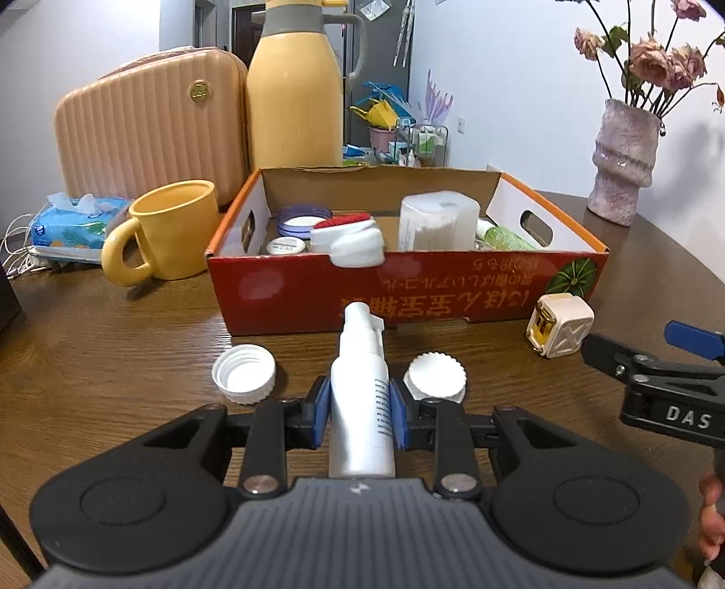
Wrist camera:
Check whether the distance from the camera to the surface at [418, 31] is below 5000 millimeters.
Yes

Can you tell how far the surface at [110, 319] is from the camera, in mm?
257

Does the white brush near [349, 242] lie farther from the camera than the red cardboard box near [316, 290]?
No

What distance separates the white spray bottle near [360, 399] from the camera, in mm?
131

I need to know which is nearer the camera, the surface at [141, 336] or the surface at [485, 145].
surface at [141, 336]

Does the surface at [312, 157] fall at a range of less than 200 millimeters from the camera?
No

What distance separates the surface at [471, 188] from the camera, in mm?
426

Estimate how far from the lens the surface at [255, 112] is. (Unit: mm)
382

